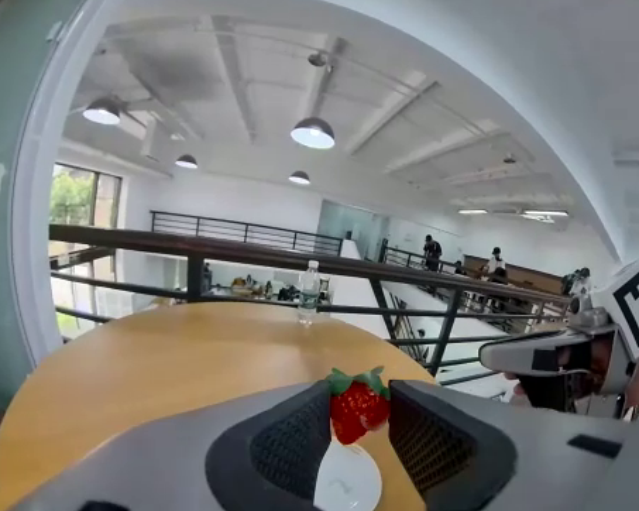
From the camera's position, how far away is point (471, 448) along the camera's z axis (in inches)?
1.33

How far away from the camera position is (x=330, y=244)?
6.433 m

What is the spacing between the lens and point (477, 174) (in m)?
4.115

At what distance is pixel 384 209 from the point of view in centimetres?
642.9

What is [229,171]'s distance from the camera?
5.581 meters

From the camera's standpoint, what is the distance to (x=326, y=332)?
707mm

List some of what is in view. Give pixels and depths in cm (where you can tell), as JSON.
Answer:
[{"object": "green leafy cap", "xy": [343, 380], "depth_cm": 9.8}, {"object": "plate", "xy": [349, 490]}]

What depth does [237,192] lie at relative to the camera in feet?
18.918

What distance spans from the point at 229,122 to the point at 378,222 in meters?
5.031

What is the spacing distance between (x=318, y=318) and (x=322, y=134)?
7.100ft

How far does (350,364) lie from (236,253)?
0.596 meters

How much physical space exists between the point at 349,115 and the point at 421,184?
3081mm

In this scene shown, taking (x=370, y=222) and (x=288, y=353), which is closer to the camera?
(x=288, y=353)

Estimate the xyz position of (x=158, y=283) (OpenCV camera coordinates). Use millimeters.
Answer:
(-4733, 699, 5639)

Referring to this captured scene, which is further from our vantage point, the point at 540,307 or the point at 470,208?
the point at 470,208

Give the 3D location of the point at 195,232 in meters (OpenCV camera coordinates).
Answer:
(-3.403, -0.673, 5.613)

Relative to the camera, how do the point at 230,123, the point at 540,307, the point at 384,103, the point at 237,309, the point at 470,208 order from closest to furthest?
the point at 237,309, the point at 540,307, the point at 384,103, the point at 230,123, the point at 470,208

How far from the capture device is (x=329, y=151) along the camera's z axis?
19.503 feet
